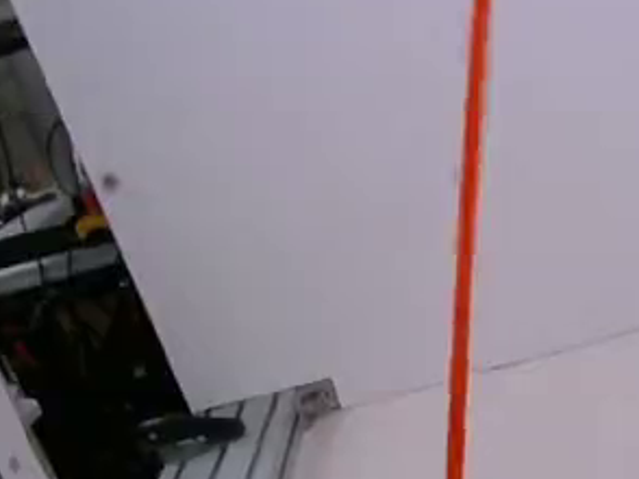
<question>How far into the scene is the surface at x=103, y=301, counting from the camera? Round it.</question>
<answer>I'd estimate 194 centimeters.</answer>
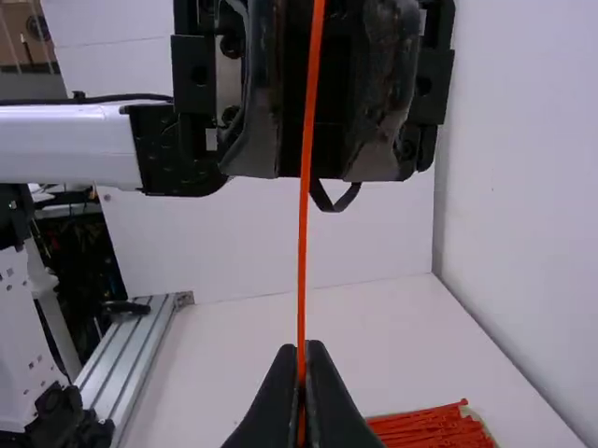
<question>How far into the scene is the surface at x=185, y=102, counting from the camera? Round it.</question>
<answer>I'd estimate 14 centimeters.</answer>
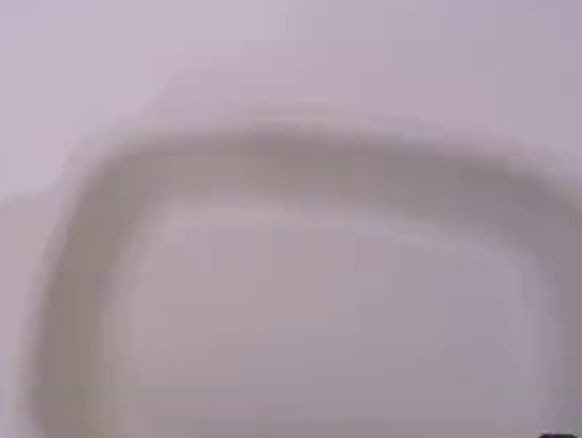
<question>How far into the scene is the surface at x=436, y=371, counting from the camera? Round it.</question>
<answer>I'd estimate 25 centimeters.</answer>
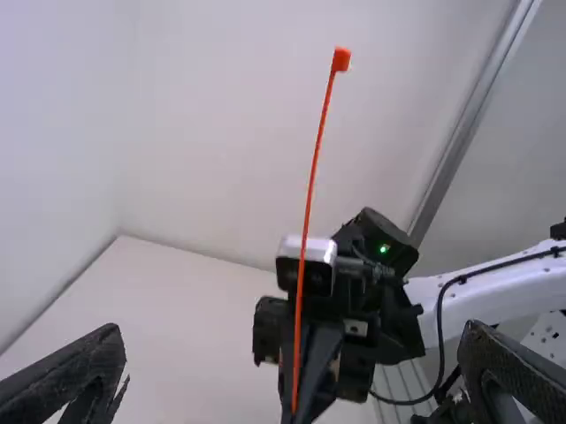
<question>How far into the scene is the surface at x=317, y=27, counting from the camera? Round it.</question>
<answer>I'd estimate 76 centimeters.</answer>
